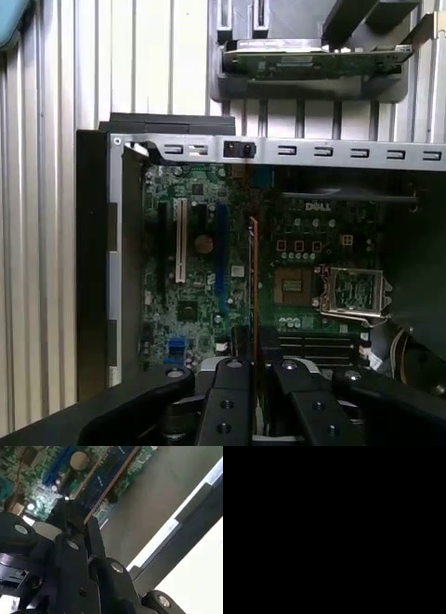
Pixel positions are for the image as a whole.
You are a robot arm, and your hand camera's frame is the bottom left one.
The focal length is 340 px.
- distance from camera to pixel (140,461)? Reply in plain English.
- Approximately 38.1 cm.
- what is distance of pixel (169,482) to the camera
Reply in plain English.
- I'd say 32.7 cm.
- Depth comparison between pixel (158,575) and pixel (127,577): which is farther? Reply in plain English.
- Pixel (158,575) sits farther back.
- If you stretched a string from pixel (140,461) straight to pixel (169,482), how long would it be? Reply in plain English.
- Just about 6.5 cm.
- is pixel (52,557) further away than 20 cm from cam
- No.
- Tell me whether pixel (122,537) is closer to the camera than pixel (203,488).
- No.
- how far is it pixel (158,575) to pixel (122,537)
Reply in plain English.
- Close to 9.6 cm.
